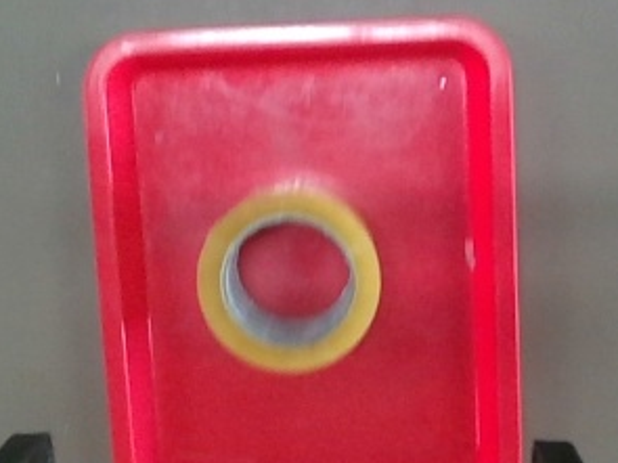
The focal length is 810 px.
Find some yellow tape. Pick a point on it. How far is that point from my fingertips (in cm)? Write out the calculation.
Where the fingertips would meet: pixel (299, 459), depth ≈ 16.4 cm
Yellow tape: pixel (298, 204), depth ≈ 49.0 cm
Forward = object depth - fingertip depth = 49.0 - 16.4 = 32.6 cm
Right of the fingertips ≈ -2.2 cm
Down from the fingertips ≈ -3.6 cm
Total distance = √(forward² + right² + down²) = √(32.6² + (-2.2)² + (-3.6)²) = 32.9 cm
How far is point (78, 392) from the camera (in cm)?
55.0
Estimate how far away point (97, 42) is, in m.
0.53
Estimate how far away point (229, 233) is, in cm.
49.2
